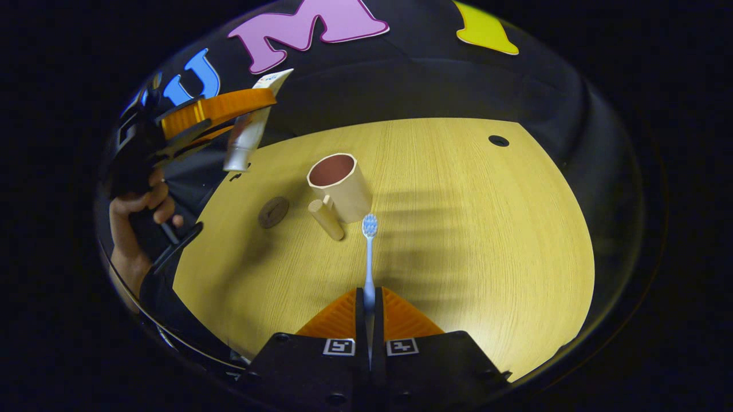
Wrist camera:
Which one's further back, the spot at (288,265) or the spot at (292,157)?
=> spot at (292,157)
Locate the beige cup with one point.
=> (337,186)
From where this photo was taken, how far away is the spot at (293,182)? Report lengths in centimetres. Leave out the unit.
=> 42.5
